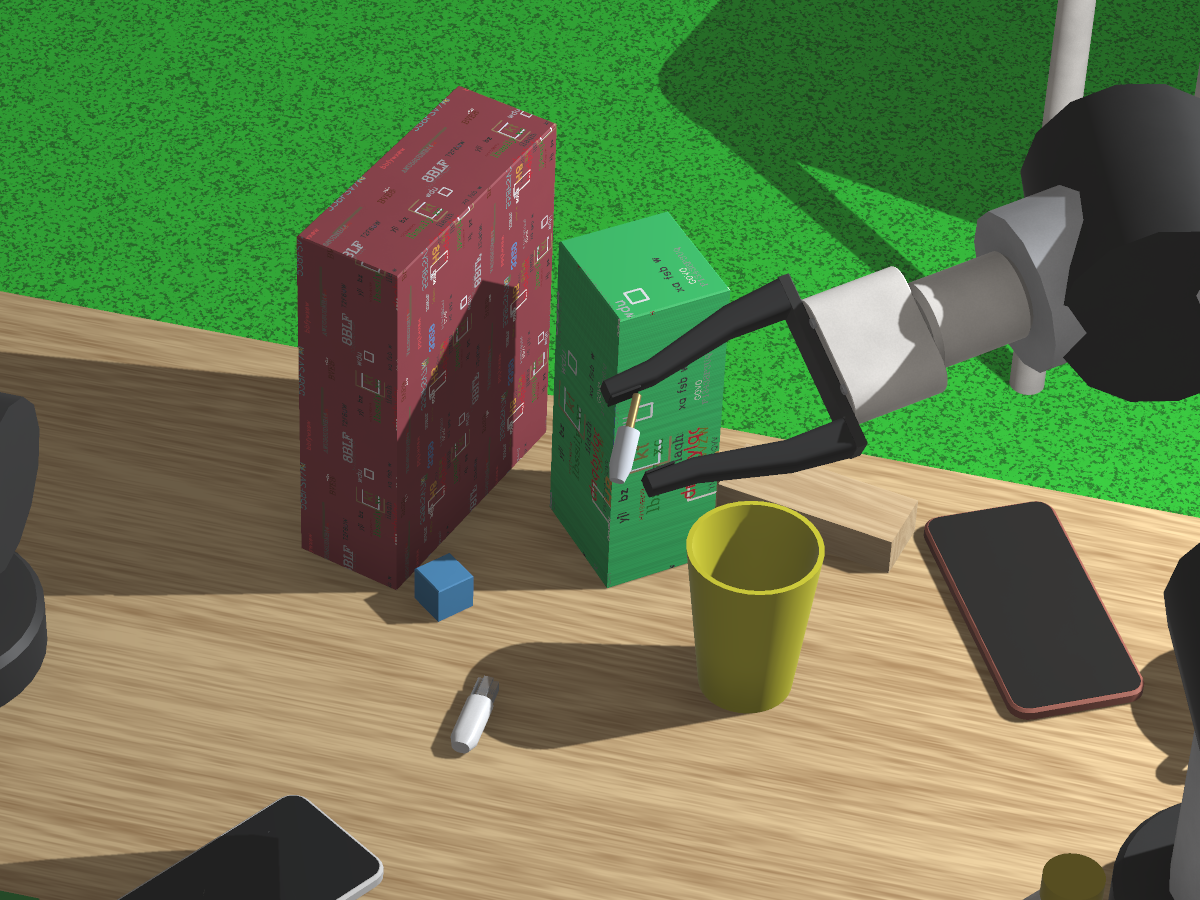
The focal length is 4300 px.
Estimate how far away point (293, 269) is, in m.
3.535
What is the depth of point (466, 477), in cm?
238.4
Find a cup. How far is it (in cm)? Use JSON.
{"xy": [751, 600], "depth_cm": 222.7}
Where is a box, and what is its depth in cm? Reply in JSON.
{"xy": [678, 419], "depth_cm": 230.5}
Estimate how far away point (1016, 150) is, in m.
3.690
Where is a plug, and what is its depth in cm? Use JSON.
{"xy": [625, 445], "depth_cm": 192.6}
